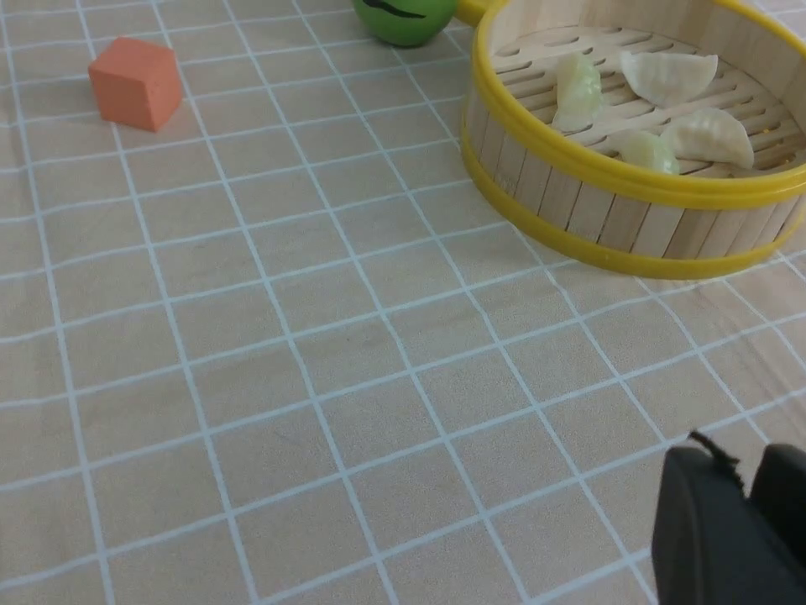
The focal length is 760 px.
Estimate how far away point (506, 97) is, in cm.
40.2
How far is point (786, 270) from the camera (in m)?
0.44
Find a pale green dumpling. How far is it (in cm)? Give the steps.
Location: (643, 149)
Opposite edges: (622, 142), (675, 159)
Apparent span = √((675 - 622)² + (159 - 142)²) = 56 px
Real span ≈ 3.1 cm
Distance from the camera = focal length × real span / apparent span = 760 × 3.1 / 56 = 42.1 cm
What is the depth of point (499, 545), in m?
0.31
